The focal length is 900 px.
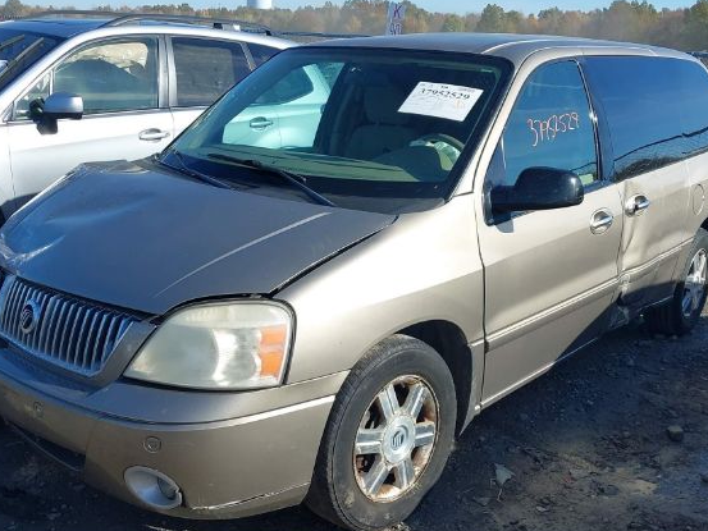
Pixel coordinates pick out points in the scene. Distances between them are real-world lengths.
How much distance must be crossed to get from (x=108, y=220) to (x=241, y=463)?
3.85ft

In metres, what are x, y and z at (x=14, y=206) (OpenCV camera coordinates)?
(-2.24, -0.39, 5.90)

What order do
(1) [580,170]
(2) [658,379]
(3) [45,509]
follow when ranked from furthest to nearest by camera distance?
(2) [658,379]
(1) [580,170]
(3) [45,509]

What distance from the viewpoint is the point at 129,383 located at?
293cm

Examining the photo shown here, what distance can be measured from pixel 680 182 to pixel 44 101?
4.00 meters

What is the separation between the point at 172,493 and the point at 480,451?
1824 mm

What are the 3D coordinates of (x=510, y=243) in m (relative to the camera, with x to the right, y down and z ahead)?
(0.66, -0.09, 3.83)

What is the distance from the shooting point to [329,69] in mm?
4629

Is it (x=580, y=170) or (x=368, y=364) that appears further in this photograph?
(x=580, y=170)

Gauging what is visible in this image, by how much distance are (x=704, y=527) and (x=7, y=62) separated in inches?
203

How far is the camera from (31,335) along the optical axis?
10.6ft

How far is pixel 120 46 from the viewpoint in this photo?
647 cm

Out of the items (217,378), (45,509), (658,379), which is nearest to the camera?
(217,378)

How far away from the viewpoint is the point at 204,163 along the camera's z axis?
4.13 metres

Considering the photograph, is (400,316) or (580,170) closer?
(400,316)

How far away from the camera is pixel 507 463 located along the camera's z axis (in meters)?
4.23

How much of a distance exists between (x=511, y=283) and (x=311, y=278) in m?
1.14

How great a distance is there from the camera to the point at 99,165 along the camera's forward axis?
14.2 ft

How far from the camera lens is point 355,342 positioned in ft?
10.2

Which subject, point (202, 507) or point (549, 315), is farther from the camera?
point (549, 315)

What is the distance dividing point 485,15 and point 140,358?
4430 centimetres

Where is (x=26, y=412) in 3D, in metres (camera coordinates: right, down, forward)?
(-1.15, 0.52, 3.14)

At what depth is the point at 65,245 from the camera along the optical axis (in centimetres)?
339
